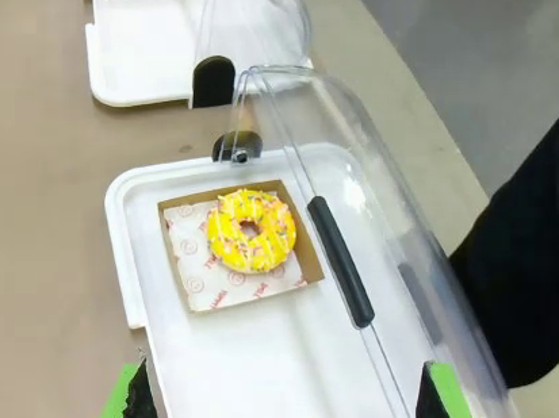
Give your best guess for how wide the yellow donut is.
~4 in
How far from the camera would you say the yellow donut is?
~19 in
